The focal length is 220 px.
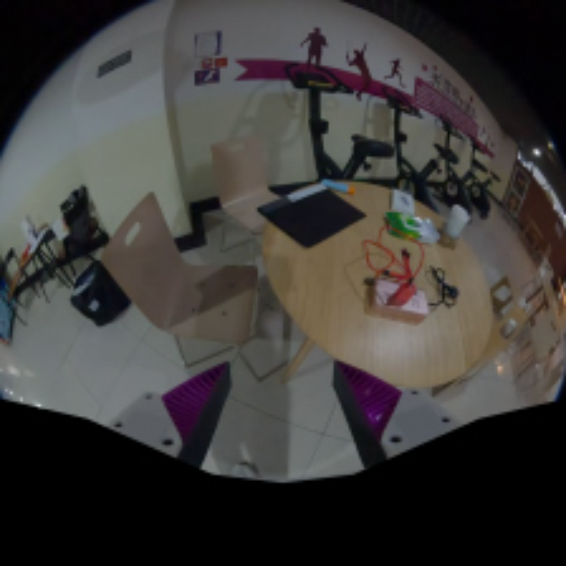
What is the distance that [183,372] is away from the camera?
41.96 inches

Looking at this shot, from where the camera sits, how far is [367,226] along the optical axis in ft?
2.345

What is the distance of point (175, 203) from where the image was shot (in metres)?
1.347

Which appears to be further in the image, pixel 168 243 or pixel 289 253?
pixel 168 243

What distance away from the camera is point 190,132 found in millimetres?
1389

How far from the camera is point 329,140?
6.352 ft

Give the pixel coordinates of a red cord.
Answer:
(405, 279)

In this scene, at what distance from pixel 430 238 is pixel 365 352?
523 millimetres

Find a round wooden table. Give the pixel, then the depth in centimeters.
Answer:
(317, 299), 51.8 centimeters

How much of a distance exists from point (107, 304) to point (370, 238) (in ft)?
4.925

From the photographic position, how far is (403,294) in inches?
18.37

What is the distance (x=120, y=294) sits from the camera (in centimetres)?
116.8

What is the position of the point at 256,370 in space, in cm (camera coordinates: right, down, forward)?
(-14.4, 47.7, 112.7)

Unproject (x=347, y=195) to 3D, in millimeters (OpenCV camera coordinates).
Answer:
(264, -354, 832)

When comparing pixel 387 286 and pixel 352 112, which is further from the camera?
pixel 352 112

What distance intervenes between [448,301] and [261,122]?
1.919 meters

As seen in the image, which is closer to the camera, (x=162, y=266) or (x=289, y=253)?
(x=289, y=253)

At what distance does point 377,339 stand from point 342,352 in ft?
0.305

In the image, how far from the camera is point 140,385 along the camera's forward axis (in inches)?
38.38
